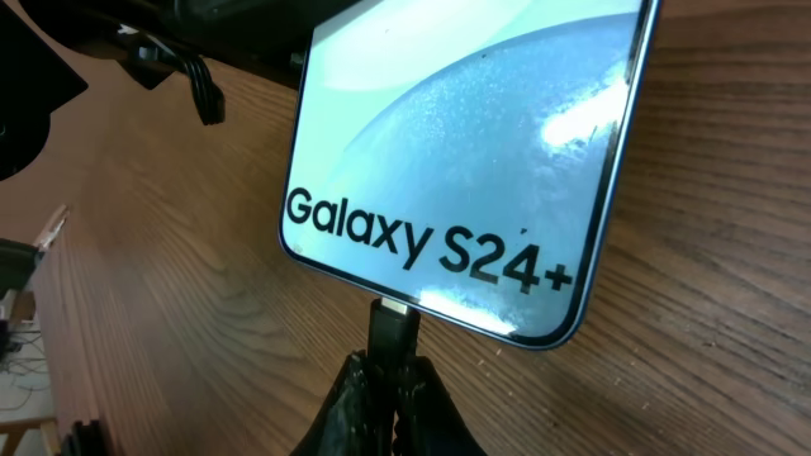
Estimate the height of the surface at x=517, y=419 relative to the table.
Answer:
It's 0 mm up.
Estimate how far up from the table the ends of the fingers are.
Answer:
The tips are 123 mm up.
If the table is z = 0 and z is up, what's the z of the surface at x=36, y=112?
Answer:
It's 181 mm up.
